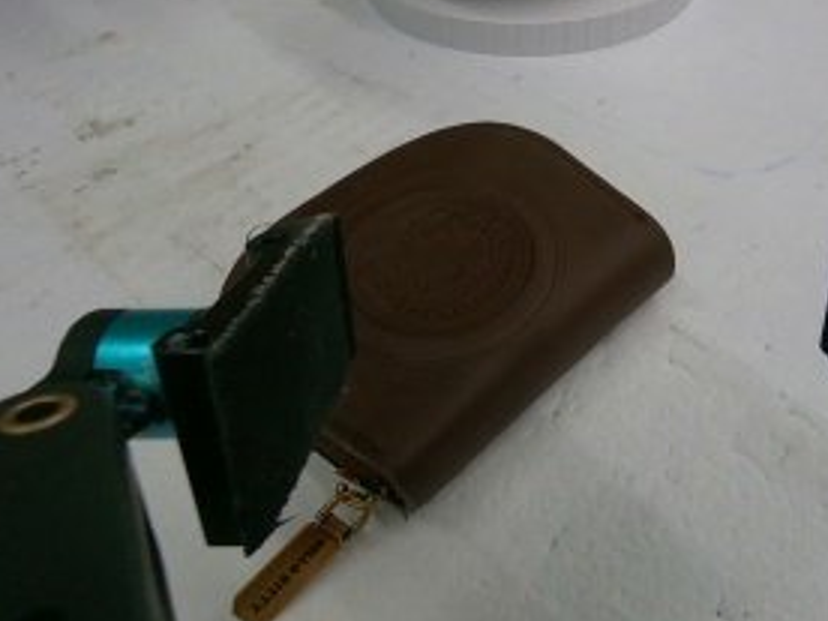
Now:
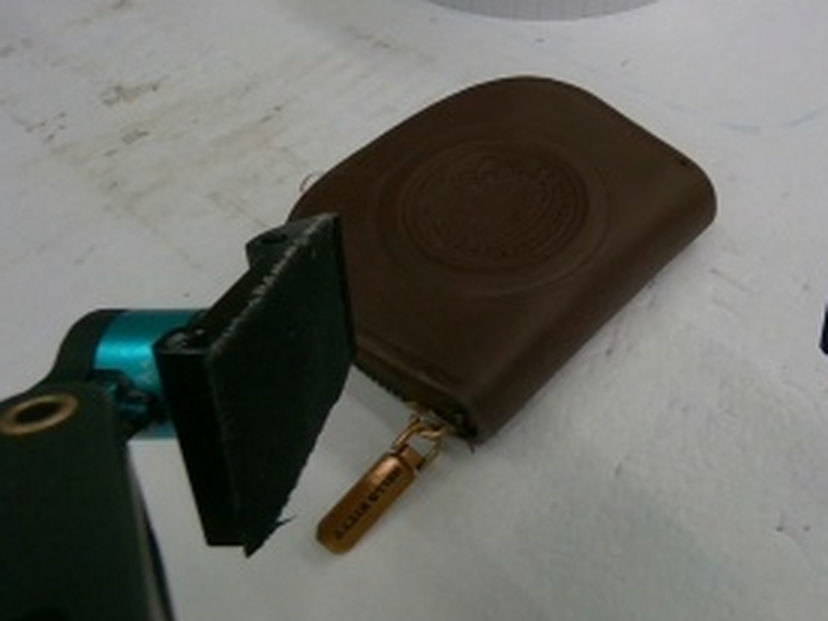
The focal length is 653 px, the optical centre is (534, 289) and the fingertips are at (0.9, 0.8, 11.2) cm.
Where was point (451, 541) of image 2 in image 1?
[374, 616]
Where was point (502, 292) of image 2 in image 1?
[437, 357]
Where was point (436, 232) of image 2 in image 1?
[377, 290]
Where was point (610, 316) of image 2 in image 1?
[555, 380]
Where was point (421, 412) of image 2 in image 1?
[348, 480]
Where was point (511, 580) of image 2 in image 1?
out of view
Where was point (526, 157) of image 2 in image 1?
[477, 209]
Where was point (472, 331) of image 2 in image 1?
[402, 399]
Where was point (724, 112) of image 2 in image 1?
[698, 156]
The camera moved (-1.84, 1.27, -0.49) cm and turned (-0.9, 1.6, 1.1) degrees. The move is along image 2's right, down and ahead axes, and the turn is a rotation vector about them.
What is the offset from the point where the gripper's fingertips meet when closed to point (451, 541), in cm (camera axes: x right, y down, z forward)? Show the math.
Same point in image 1: (374, 616)
Lens distortion: small
Without the rotation = (374, 616) rotated by (0.9, -1.6, -1.1) degrees = (362, 609)
Disparity in x = 362 - 451 = -89 px
Pixels from centre = 362 - 534 = -172 px
Depth = (focal length * move right - pixels from centre * move ahead) / disparity = (653 * (-1.84) - (-172) * (-0.49)) / (-89) = (-1201.52 - 84.28) / (-89) = -1285.8 / (-89) = 14.4 cm
Right of the camera = (x - centre x) * depth / focal length = (451 - 534) * 14.4 / 653 = -1.8 cm
Down from the camera = (y - centre y) * depth / focal length = (541 - 289) * 14.4 / 653 = 5.6 cm
Offset = (right, down, depth) - fingertips = (-1.8, 5.6, 14.4) - (0.9, 0.8, 11.2) = (-2.7, 4.8, 3.2) cm
Would the fingertips close on that exact spot? no
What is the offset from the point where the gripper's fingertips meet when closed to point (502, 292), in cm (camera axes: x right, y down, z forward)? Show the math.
Same point in image 1: (437, 357)
Lens distortion: small
Without the rotation = (437, 357) rotated by (0.9, -1.6, -1.1) degrees = (420, 349)
Disparity in x = 420 - 502 = -82 px
Pixels from centre = 420 - 534 = -114 px
Depth = (focal length * move right - pixels from centre * move ahead) / disparity = (653 * (-1.84) - (-114) * (-0.49)) / (-82) = (-1201.52 - 55.86) / (-82) = -1257.38 / (-82) = 15.3 cm
Right of the camera = (x - centre x) * depth / focal length = (502 - 534) * 15.3 / 653 = -0.7 cm
Down from the camera = (y - centre y) * depth / focal length = (292 - 289) * 15.3 / 653 = 0.1 cm
Offset = (right, down, depth) - fingertips = (-0.7, 0.1, 15.3) - (0.9, 0.8, 11.2) = (-1.6, -0.7, 4.1) cm
Would the fingertips close on that exact spot? no
